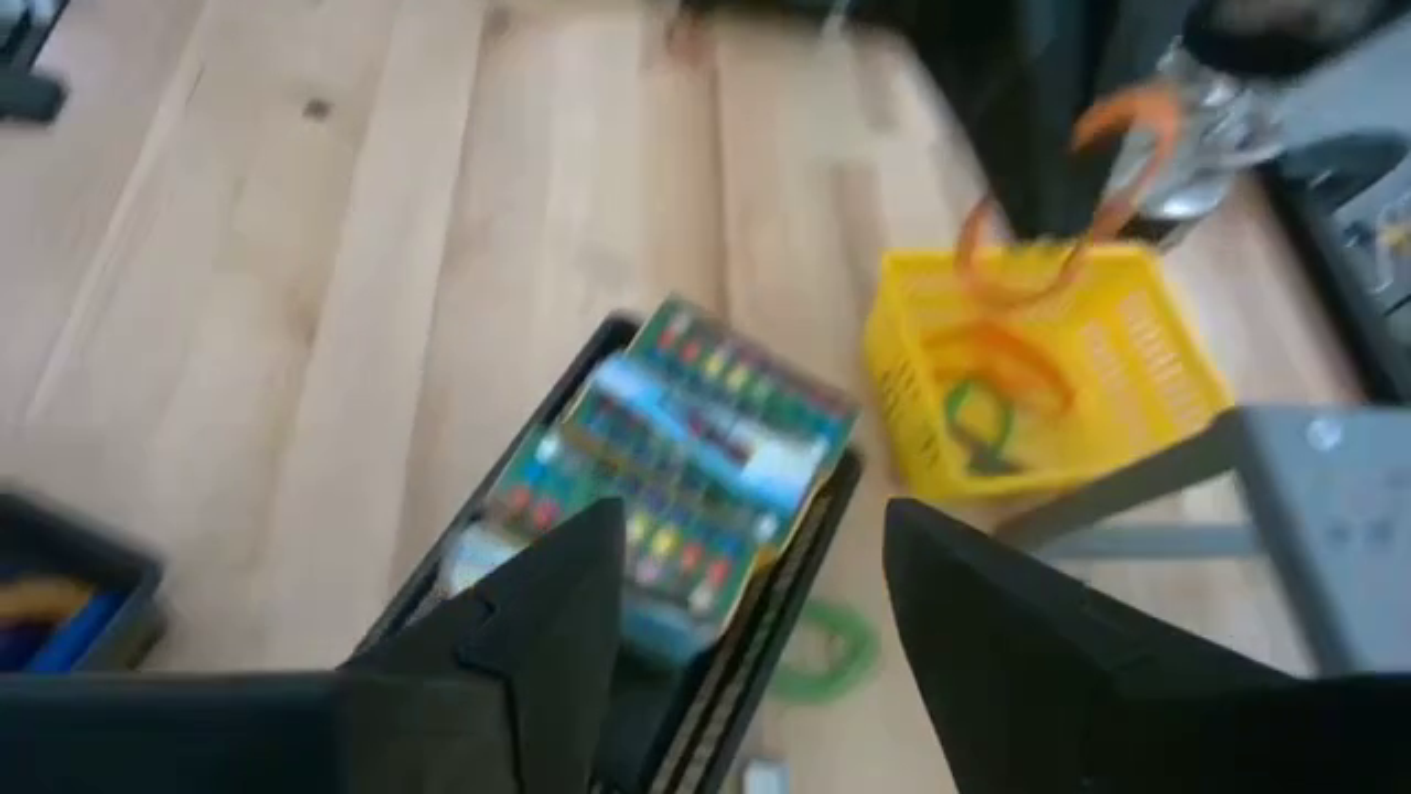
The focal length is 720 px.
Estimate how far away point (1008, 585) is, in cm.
7.6
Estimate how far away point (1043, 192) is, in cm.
14.8
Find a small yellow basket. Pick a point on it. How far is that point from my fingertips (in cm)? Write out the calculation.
Where the fingertips would meet: at (768, 524), depth ~ 10.9 cm
Small yellow basket: at (1105, 329), depth ~ 37.0 cm
Ahead = object depth - fingertip depth = 37.0 - 10.9 = 26.1 cm
Right of the fingertips ~ 20.1 cm
Down from the fingertips ~ -5.7 cm
Straight-line distance = sqrt(ahead**2 + right**2 + down**2) = sqrt(26.1**2 + 20.1**2 + (-5.7)**2) = 33.4 cm
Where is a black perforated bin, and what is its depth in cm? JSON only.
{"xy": [677, 715], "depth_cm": 26.2}
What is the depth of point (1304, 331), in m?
0.438
